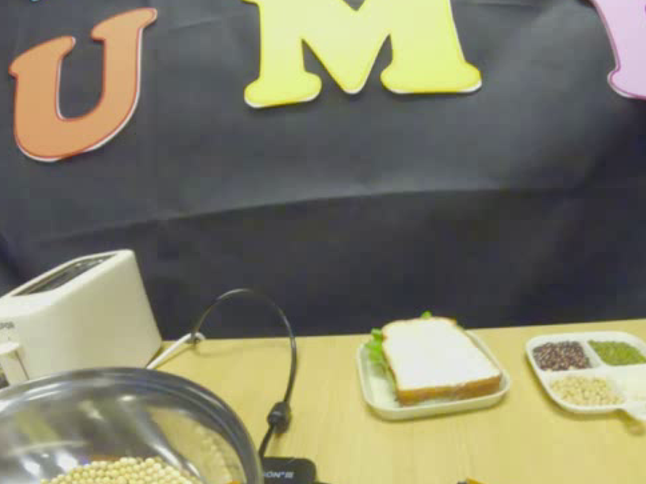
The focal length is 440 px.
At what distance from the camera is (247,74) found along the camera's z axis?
61.5 cm

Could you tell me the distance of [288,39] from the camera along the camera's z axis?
60.9 cm

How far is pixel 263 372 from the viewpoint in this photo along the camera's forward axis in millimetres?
485

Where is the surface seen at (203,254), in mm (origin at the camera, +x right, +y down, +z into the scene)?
(-187, 16, 661)

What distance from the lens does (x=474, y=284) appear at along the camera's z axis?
644 millimetres

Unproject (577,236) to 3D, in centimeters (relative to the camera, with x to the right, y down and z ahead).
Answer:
(40.4, -2.8, 60.9)

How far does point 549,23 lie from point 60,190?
2.777ft

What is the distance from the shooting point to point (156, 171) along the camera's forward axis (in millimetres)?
634

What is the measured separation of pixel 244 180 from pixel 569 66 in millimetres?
556

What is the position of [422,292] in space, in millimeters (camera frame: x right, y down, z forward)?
(155, 87, 654)

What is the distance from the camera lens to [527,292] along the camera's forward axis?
2.088ft

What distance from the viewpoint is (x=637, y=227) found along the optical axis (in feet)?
1.92

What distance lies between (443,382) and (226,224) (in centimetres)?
42.2

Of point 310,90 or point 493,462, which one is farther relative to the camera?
point 310,90

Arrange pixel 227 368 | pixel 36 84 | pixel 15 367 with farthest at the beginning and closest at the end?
pixel 36 84
pixel 227 368
pixel 15 367

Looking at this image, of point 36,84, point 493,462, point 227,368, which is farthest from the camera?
point 36,84

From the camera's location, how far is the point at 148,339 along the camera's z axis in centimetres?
54.1

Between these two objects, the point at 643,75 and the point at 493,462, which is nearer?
the point at 493,462

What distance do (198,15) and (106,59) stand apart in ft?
0.55

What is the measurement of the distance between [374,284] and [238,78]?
1.398 feet

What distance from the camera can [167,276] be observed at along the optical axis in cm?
66.8

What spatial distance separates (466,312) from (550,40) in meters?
0.54

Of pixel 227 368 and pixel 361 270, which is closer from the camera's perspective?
pixel 227 368
